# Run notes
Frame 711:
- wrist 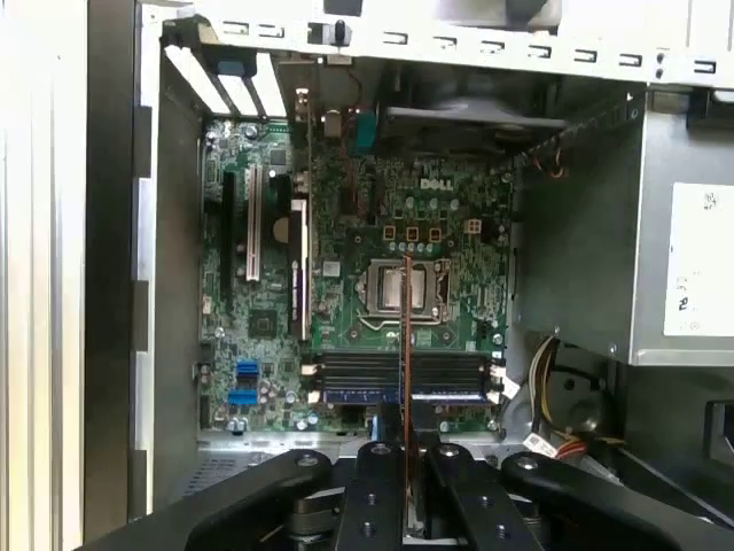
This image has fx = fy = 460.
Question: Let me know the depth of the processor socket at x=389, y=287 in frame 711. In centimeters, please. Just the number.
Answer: 36.0

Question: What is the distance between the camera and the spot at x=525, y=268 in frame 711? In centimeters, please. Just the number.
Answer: 36.5

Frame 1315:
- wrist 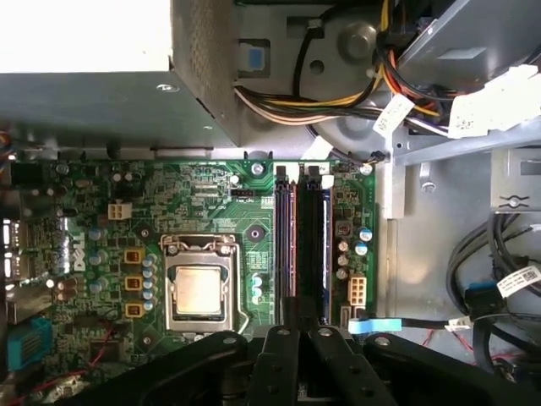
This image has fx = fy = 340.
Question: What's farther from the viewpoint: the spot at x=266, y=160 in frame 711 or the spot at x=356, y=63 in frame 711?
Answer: spot at x=266, y=160 in frame 711

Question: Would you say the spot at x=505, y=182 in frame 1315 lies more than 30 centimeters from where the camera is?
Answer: Nope.

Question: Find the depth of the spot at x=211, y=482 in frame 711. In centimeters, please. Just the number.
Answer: 32.6

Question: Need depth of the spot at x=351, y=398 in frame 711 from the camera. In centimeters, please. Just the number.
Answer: 35.0

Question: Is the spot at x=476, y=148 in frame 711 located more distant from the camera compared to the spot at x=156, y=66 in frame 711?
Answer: Yep.

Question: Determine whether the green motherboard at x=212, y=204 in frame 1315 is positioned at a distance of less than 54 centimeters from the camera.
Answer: Yep.

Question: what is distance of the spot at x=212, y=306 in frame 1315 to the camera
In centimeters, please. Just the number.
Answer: 22.4

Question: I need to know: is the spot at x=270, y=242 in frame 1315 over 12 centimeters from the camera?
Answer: Yep.

